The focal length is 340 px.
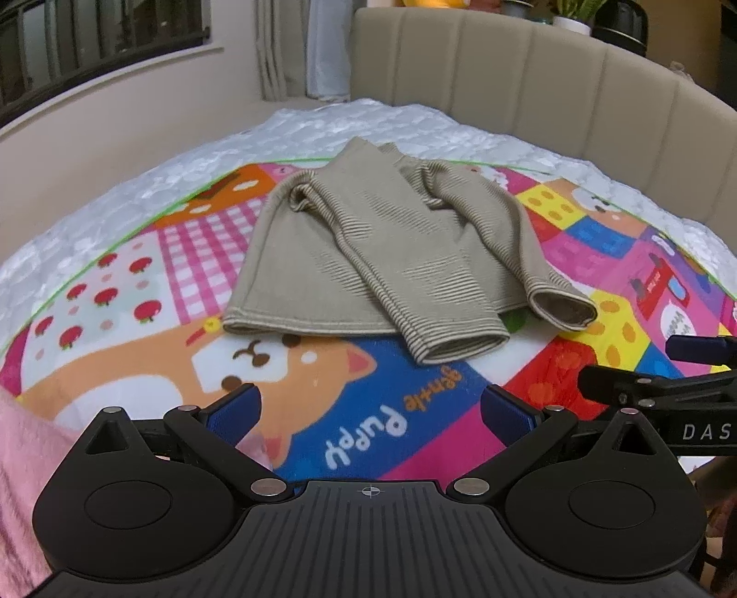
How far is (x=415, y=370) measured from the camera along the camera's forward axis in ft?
0.839

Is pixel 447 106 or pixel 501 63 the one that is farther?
pixel 447 106

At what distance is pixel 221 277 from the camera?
1.059ft

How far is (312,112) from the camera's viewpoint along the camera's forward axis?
782mm

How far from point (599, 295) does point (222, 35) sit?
5.855 feet

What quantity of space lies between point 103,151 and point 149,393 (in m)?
1.444

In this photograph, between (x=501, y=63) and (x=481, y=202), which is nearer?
(x=481, y=202)

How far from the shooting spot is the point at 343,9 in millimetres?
1193

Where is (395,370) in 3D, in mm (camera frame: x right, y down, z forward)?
(19, 50, 257)

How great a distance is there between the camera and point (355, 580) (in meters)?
0.038

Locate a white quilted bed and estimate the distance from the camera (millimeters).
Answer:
[137, 183], 525 millimeters

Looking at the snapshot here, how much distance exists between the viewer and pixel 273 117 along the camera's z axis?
74.3cm

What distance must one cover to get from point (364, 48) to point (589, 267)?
0.929 m

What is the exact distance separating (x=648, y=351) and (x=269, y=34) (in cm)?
185.2

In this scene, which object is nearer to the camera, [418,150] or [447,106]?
[418,150]

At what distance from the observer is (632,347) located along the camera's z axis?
272mm

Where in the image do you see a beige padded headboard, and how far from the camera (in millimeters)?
(552, 91), 615 millimeters

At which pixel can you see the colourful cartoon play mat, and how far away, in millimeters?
(368, 428), 223 millimeters

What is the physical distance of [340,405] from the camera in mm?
235

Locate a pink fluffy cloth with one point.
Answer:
[22,483]

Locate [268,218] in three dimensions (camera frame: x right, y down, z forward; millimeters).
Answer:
(-114, -95, 363)
